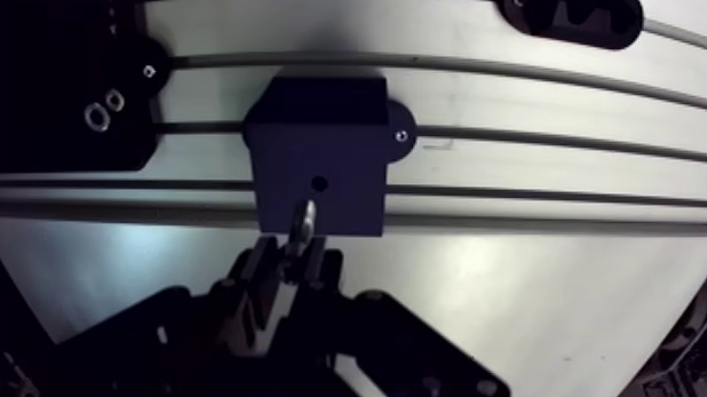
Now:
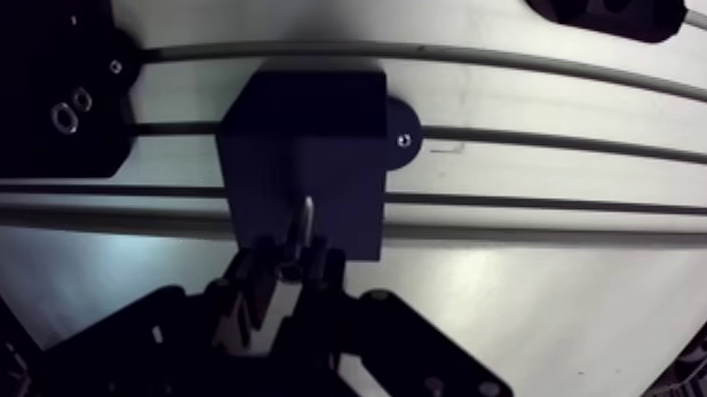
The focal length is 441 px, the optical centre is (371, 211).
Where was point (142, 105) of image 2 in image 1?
[170, 106]
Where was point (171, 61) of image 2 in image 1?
[197, 67]
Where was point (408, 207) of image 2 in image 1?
[405, 198]
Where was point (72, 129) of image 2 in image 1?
[104, 127]
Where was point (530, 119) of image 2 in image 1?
[510, 118]
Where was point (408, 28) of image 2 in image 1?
[405, 41]
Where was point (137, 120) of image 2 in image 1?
[165, 120]
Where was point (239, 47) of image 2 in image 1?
[259, 56]
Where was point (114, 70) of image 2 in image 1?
[148, 74]
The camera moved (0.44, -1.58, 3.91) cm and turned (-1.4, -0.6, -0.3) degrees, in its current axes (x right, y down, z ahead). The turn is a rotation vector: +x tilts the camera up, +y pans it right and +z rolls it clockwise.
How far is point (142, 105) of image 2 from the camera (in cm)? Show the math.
Match in image 1: (170, 106)
Lens distortion: too large to triangulate
Estimated depth ≈ 24.3 cm
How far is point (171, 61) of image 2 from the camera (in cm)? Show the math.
Match in image 1: (197, 67)
Lens distortion: too large to triangulate
Estimated depth ≈ 22.7 cm
